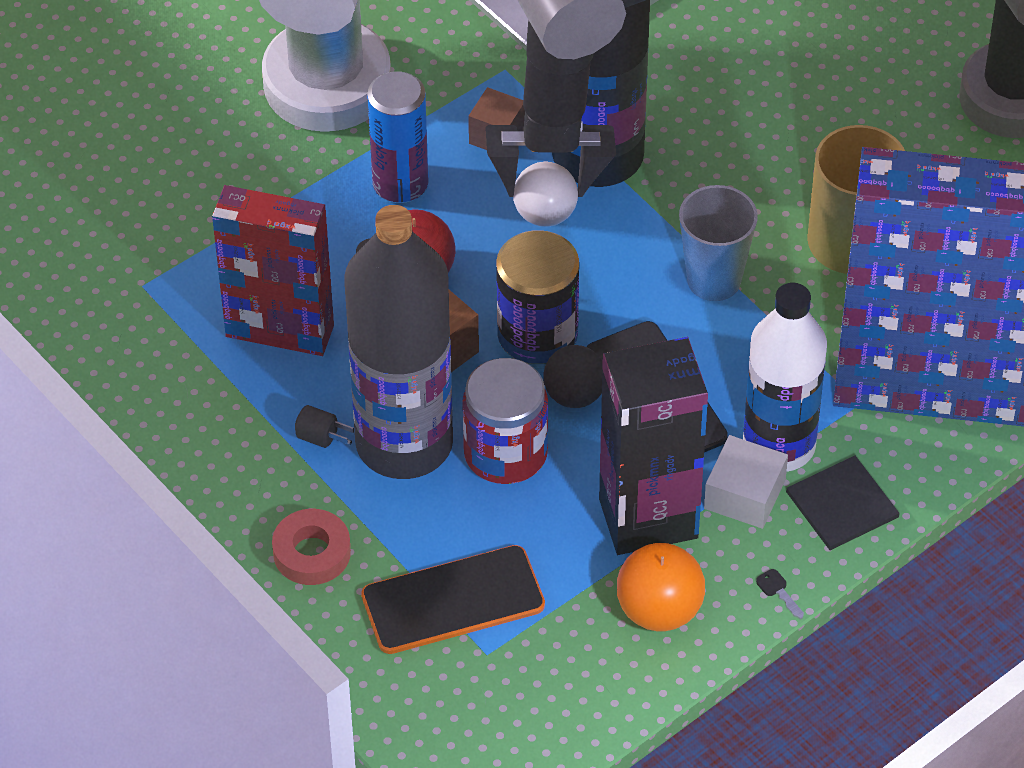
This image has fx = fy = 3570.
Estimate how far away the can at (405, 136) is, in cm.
331.5
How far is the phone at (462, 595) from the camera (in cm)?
311.1
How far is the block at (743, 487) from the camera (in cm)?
315.3
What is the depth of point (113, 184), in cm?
337.9
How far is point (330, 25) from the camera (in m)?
3.303
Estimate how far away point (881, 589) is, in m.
3.938
